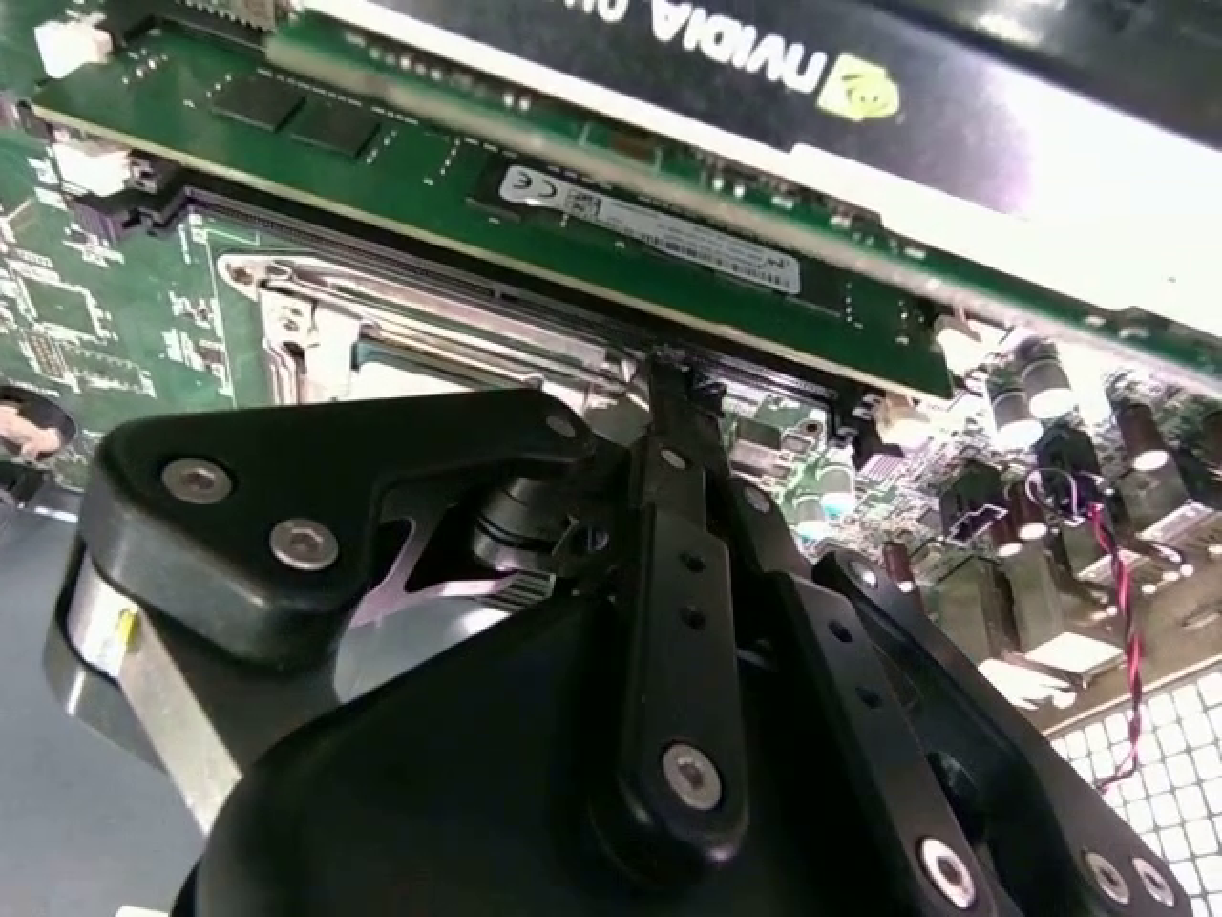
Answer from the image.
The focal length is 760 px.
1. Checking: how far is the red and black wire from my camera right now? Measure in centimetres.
14.6 cm
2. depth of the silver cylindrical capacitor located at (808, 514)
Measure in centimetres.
18.1 cm
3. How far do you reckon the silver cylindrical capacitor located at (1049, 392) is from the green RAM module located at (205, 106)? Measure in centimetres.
14.8 cm
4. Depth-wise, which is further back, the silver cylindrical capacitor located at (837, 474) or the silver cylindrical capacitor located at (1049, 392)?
the silver cylindrical capacitor located at (837, 474)
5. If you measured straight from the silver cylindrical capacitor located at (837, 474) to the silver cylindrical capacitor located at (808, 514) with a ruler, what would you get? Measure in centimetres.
1.3 cm
